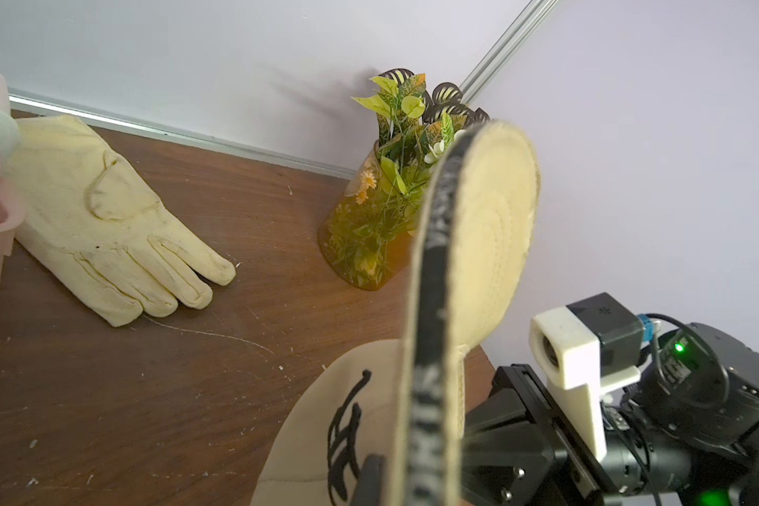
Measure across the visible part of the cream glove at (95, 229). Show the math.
Real size ≈ 13.3 cm
Edge pixels: (53, 272), (144, 181)
Size in pixels = sqrt((144 - 53)^2 + (272 - 181)^2) = 129 px
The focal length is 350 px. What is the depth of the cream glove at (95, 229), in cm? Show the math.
Depth = focal length * real size / size in pixels = 350 * 13.3 / 129 = 36.1 cm
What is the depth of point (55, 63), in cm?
37.5
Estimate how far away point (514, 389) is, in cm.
23.2
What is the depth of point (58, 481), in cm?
23.5
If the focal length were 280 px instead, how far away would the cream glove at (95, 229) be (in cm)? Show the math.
Depth = focal length * real size / size in pixels = 280 * 13.3 / 129 = 28.9 cm
